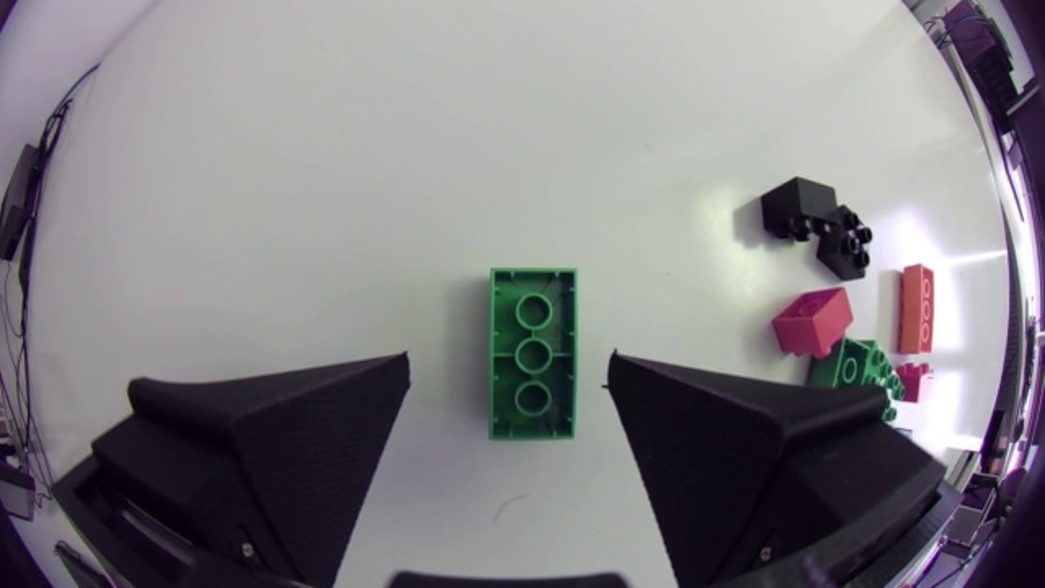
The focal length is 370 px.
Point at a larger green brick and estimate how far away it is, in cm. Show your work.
Location: (531, 293)
Opposite edges: (532, 270), (532, 438)
Span in pixels = 438 − 270 = 168 px
Physical span ≈ 6.2 cm
Distance from the camera = focal length × physical span ÷ span in pixels = 370 × 6.2 ÷ 168 = 13.7 cm
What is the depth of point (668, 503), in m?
0.068
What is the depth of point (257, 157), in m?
0.166
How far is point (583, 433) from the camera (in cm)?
14.5
